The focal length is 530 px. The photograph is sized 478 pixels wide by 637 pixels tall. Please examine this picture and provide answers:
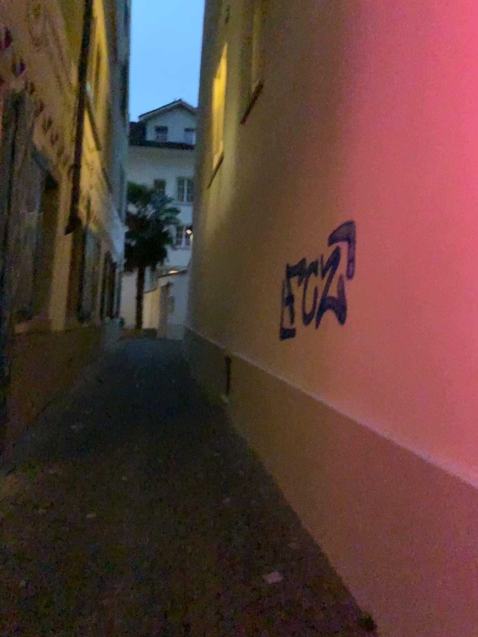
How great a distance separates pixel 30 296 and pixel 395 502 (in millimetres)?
3577

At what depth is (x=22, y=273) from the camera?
4094 millimetres

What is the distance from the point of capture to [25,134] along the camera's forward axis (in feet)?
12.5

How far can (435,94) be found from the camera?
6.42 ft

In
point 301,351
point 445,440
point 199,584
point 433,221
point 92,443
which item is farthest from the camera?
point 92,443

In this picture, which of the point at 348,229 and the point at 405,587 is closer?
the point at 405,587

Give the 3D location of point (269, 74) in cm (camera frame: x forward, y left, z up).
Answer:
(485, -28, 218)

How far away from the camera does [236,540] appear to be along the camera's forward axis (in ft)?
9.76

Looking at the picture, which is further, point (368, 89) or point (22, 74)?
point (22, 74)

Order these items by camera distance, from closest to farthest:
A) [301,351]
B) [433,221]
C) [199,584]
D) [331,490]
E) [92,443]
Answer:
[433,221], [199,584], [331,490], [301,351], [92,443]

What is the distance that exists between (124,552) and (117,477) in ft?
3.86

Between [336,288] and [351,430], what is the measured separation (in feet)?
2.62

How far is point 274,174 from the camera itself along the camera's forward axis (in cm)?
447

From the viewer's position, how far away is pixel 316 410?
3033 millimetres

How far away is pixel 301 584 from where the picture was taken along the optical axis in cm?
251

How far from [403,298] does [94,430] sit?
3686mm

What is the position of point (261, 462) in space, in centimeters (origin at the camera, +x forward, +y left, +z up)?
(426, -19, -122)

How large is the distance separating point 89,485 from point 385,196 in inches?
112

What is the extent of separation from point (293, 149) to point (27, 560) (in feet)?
10.2

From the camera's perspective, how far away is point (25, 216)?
12.9 ft

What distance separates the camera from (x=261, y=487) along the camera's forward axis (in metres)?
3.78

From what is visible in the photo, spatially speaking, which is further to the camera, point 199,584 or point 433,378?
point 199,584

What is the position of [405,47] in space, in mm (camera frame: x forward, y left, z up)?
(2213, -705, 1110)
